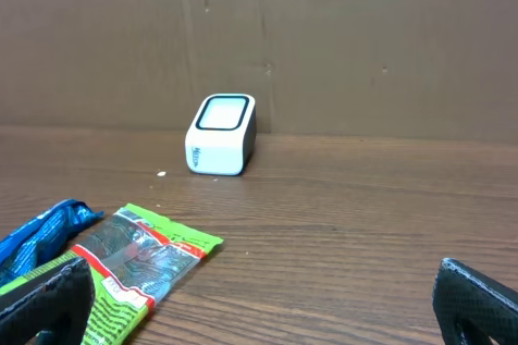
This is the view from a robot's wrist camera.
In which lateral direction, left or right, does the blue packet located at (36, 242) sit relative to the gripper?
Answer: Left.
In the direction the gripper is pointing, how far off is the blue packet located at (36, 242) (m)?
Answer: 0.21 m.
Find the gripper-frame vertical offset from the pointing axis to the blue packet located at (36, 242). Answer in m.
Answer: Down: 0.16 m.
